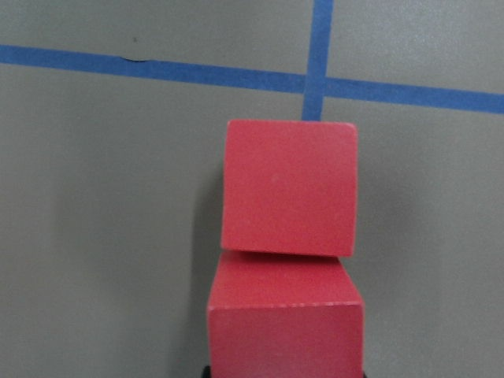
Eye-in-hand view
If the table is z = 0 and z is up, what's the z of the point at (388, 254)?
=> It's 0.0in up.
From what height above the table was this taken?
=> It's 7.4in up.
